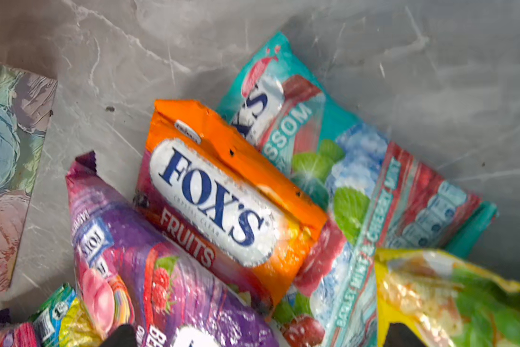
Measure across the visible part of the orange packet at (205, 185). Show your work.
Physical size ≈ 12.2 cm
Opposite edges: (148, 137), (300, 266)
Size in pixels = √((300 − 148)² + (266 − 137)²) = 199 px
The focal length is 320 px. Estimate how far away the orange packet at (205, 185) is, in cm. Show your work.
Depth = focal length × physical size ÷ size in pixels = 320 × 12.2 ÷ 199 = 19.6 cm
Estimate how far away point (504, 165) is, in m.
0.165
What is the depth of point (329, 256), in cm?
16.4
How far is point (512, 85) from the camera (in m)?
0.165
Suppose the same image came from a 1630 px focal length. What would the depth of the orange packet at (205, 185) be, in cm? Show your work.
Depth = focal length × physical size ÷ size in pixels = 1630 × 12.2 ÷ 199 = 99.9 cm
